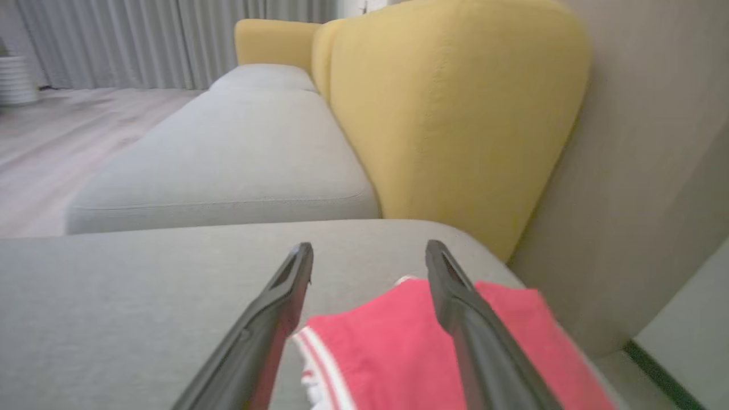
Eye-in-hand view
**How far back from the lens is the yellow backrest at (455, 114)?**
Around 0.427 m

**Depth reading at the garment at (393, 353)?**
Around 0.167 m

**Roughly how far is the yellow backrest at (455, 114) from the garment at (393, 353) in the actual scene?**
Around 0.380 m

**Compare the depth of point (183, 265) and point (133, 106). Which is farther?**
Point (133, 106)

**Can you tell how far point (618, 264) is from the camera?**
Around 0.460 m

**Report the depth value at point (306, 99).**
Around 1.144 m

**Does the camera see point (442, 30) from a shorter distance than point (465, 176)? (yes/no)**
Yes

